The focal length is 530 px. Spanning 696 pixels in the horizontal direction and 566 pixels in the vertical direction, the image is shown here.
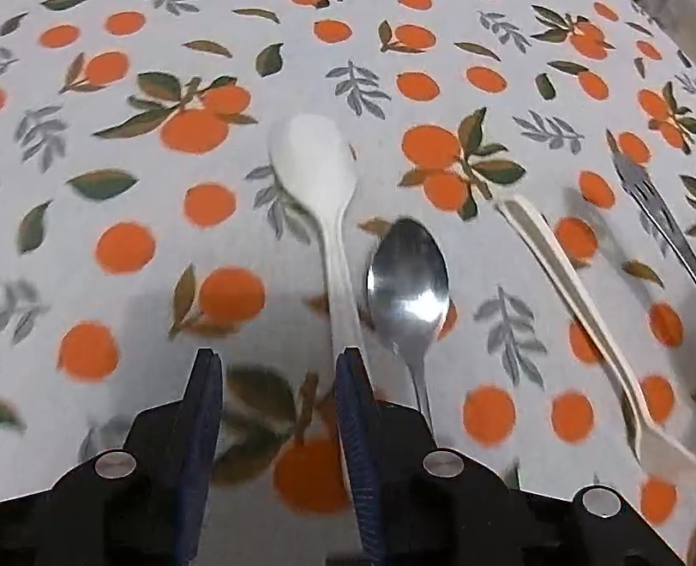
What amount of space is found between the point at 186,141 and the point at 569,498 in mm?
198

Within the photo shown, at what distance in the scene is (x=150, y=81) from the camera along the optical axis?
8.22 inches

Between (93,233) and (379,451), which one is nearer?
(379,451)

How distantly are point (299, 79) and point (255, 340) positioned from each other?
0.12 m

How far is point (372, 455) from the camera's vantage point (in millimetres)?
90

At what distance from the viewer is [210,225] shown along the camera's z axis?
184 millimetres

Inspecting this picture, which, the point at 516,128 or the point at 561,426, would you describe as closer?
the point at 561,426

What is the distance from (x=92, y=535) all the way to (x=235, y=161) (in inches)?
6.29

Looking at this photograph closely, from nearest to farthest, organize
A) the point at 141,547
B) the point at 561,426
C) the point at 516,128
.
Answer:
1. the point at 141,547
2. the point at 561,426
3. the point at 516,128

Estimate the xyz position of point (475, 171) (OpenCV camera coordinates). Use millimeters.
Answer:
(55, -46, 217)

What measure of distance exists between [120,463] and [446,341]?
0.12m

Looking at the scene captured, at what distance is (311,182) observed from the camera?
19.4 centimetres

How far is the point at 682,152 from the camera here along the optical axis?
25.4 cm

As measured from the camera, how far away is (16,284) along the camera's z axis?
16.1 cm

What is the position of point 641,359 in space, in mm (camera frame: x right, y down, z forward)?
(121, 33, 191)

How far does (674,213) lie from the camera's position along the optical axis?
0.23m

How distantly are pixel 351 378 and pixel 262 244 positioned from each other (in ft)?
0.28

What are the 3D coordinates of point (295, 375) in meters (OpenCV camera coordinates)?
(-0.016, 0.030, 0.167)

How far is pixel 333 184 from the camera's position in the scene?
19.5cm

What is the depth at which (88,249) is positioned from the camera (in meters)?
0.17

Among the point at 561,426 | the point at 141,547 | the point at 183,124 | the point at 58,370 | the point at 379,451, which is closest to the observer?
the point at 141,547

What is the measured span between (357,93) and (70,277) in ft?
0.47

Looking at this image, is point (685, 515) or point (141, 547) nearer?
point (141, 547)
